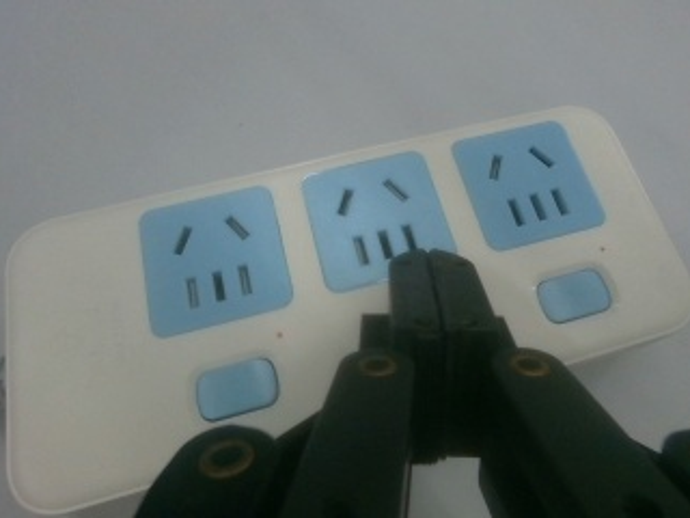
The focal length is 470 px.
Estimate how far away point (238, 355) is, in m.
0.108
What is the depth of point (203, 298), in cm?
11.2
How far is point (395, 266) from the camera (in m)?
0.101
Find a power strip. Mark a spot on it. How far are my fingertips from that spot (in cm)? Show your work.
Where the fingertips would meet: at (422, 286), depth: about 11.2 cm
Power strip: at (192, 294), depth: about 11.3 cm
Forward = object depth - fingertip depth = 11.3 - 11.2 = 0.1 cm
Right of the fingertips: about -5.5 cm
Down from the fingertips: about 0.2 cm
Straight-line distance = sqrt(forward^2 + right^2 + down^2) = sqrt(0.1^2 + (-5.5)^2 + 0.2^2) = 5.5 cm
